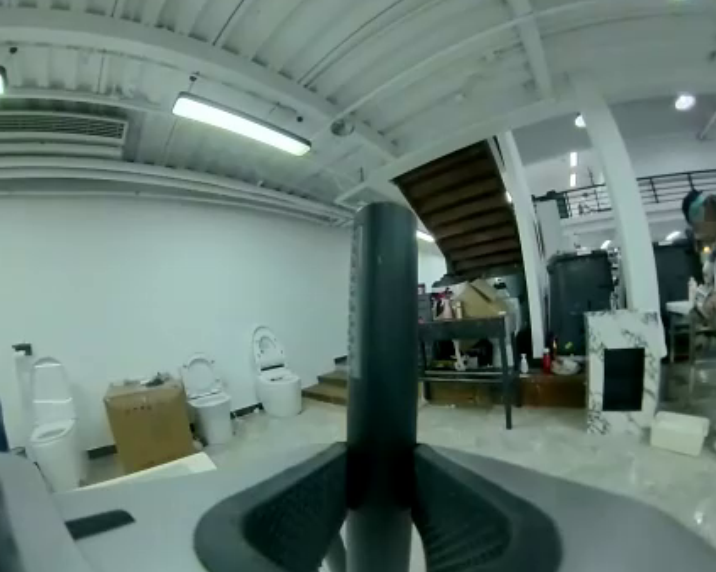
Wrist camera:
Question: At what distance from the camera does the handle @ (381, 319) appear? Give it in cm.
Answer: 10.2 cm.

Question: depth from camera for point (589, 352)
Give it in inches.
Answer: 45.7 in.

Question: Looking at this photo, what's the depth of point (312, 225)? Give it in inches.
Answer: 147.6 in.

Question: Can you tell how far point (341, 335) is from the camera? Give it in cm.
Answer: 379.5 cm.

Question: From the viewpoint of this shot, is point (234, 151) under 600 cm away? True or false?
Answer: True.

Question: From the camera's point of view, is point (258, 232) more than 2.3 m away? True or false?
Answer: True.

